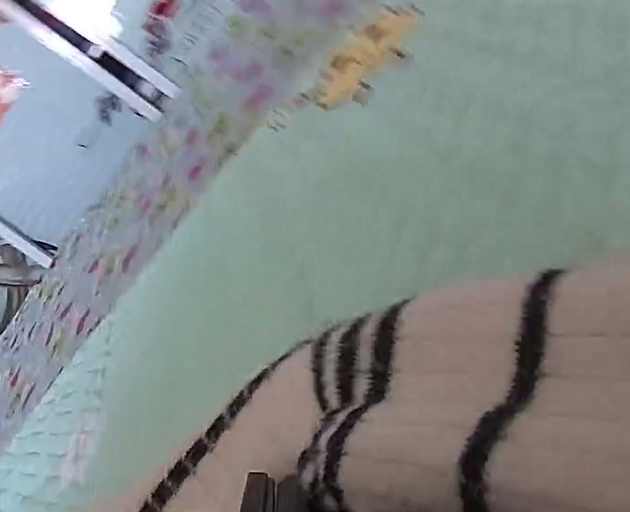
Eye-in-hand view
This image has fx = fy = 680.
Work out how far the spot at pixel (x=413, y=185) is from the camera's viewpoint. No need to be exact.
195 millimetres.
What distance is the spot at pixel (x=398, y=286) from the camera at? No need to be exact.
168 millimetres.
Of the two, the spot at pixel (x=108, y=451) and the spot at pixel (x=428, y=156), which one is farther back?
The spot at pixel (x=108, y=451).
